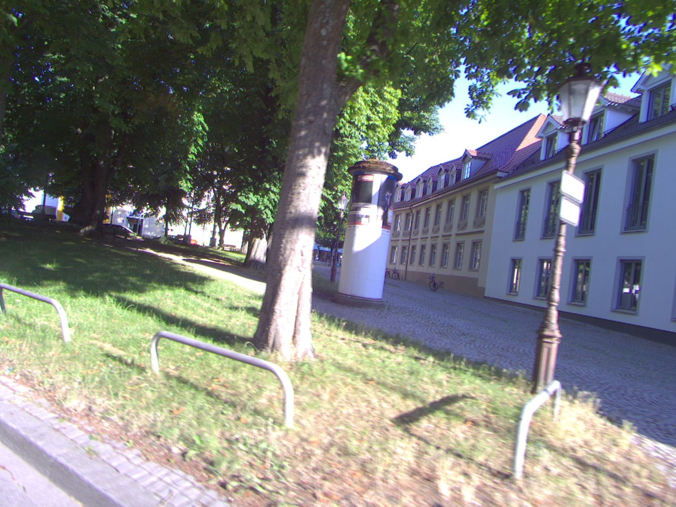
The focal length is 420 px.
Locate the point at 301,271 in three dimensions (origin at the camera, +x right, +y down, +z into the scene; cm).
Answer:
(-41, 20, 469)

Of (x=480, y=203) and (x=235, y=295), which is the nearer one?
(x=235, y=295)

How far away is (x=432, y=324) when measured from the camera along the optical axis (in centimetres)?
1085

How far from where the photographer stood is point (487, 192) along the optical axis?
2767 cm

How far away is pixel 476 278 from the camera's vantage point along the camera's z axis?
88.4ft

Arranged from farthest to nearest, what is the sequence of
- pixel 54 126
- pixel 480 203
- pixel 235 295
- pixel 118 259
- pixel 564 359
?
pixel 480 203 > pixel 54 126 > pixel 118 259 > pixel 235 295 > pixel 564 359

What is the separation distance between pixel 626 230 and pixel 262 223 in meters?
14.3

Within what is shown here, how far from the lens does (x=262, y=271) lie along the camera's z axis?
17587 millimetres

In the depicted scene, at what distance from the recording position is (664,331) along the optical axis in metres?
13.5

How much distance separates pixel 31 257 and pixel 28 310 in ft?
22.6

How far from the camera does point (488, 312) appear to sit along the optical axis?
1740 cm

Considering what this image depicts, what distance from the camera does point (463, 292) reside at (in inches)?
1123

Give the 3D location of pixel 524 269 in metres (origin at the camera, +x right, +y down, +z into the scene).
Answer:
(9.82, 0.81, 21.80)

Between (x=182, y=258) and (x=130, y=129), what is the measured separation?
27.3 feet

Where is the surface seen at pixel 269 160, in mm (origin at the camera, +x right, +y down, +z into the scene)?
(-2318, -3045, 14320)

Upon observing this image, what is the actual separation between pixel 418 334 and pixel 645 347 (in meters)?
8.01

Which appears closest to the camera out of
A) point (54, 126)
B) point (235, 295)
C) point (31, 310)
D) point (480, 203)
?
point (31, 310)

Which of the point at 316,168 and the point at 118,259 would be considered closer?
the point at 316,168

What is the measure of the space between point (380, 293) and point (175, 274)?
235 inches

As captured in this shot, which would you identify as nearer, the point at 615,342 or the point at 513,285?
the point at 615,342

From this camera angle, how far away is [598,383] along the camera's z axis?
657 centimetres

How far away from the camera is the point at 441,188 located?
38.0m

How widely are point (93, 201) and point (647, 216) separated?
2437 centimetres
